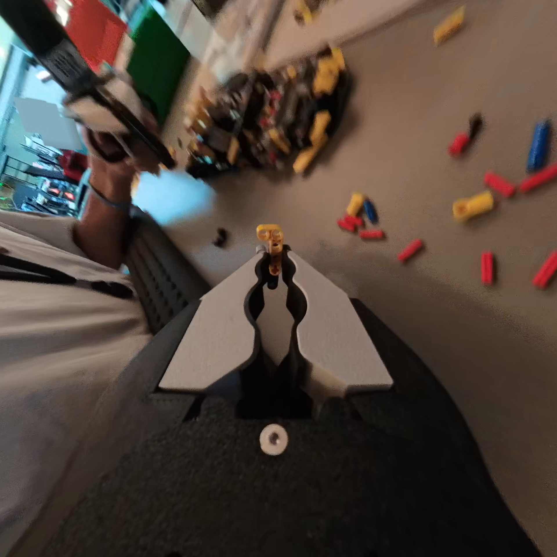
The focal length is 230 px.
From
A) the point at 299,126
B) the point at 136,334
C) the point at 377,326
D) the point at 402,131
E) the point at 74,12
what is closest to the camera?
the point at 377,326

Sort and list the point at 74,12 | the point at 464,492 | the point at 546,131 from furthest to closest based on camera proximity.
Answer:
the point at 74,12
the point at 546,131
the point at 464,492

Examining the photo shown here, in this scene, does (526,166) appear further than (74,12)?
No

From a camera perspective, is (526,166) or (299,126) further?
(299,126)

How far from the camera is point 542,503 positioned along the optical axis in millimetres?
90

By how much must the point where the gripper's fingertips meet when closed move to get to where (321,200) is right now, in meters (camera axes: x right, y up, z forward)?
(0.037, 0.050, 0.044)

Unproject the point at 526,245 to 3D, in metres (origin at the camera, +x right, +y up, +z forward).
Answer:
(0.116, 0.015, 0.110)

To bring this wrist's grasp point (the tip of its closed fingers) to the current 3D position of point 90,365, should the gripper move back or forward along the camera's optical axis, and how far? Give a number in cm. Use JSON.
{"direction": "forward", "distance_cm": 6.1}

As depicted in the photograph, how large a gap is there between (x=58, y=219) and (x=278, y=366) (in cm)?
49.3

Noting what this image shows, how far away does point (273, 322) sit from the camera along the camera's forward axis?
0.658 feet

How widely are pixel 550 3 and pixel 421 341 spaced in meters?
0.192

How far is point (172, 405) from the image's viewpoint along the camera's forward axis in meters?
0.060

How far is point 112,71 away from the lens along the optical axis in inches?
11.26

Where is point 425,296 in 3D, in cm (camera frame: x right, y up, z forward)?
(8.3, -1.0, 13.2)

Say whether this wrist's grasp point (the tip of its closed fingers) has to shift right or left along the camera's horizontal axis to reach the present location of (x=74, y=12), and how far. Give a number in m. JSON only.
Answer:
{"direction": "left", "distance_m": 0.861}

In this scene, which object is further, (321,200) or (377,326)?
(321,200)

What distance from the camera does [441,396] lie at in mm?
61

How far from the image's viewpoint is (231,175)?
1.001 ft

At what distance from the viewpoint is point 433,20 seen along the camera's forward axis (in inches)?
6.53

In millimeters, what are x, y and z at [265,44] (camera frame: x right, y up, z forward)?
(-18, 312, 312)

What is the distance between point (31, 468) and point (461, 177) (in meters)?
0.345

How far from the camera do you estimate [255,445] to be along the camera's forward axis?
0.049 meters

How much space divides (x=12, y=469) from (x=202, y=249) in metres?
0.241

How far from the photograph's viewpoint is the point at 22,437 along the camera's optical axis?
0.170 meters

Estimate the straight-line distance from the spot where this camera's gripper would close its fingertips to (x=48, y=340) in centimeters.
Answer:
22.9

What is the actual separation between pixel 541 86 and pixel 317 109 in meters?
0.134

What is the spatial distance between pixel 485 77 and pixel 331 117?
3.98 inches
